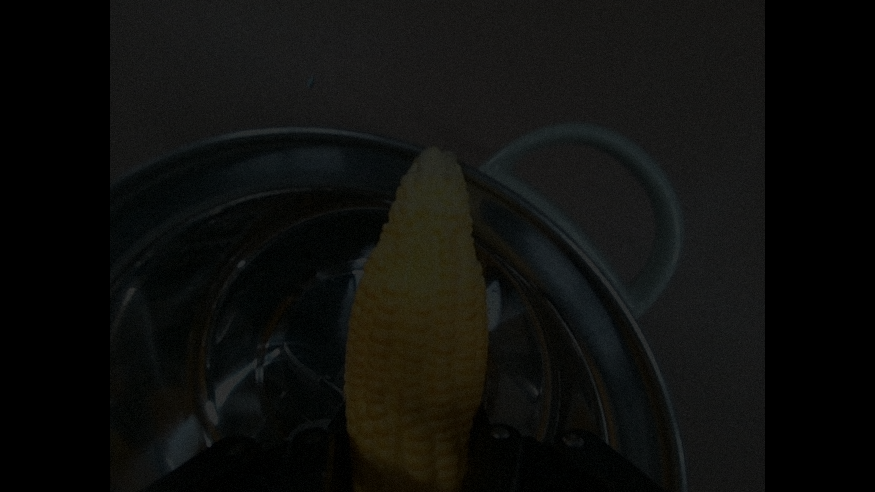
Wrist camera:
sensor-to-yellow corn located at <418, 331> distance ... 4.4 in
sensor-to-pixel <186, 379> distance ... 7.5 in
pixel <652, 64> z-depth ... 9.4 in
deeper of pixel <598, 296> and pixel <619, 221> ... pixel <619, 221>
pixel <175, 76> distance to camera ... 10.5 in
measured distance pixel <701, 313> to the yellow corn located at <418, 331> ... 8.6 in
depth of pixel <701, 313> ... 9.8 in
